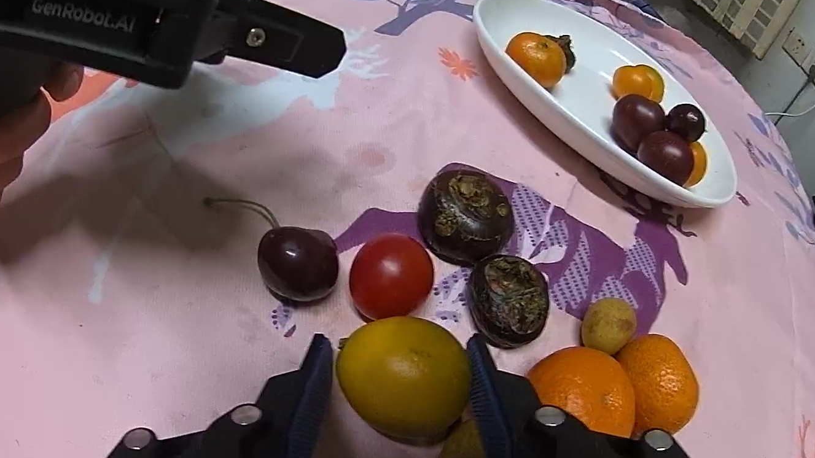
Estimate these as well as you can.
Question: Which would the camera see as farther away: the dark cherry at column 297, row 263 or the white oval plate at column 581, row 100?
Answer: The white oval plate

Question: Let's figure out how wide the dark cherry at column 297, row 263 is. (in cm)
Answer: Approx. 2.8 cm

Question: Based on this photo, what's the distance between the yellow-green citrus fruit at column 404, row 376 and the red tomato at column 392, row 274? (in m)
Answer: Approx. 0.036 m

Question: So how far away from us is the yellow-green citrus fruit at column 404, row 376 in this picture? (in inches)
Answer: Approx. 4.0 in

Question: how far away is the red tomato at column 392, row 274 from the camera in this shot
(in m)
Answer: Approx. 0.124 m

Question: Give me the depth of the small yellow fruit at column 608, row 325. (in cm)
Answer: Approx. 13.4 cm

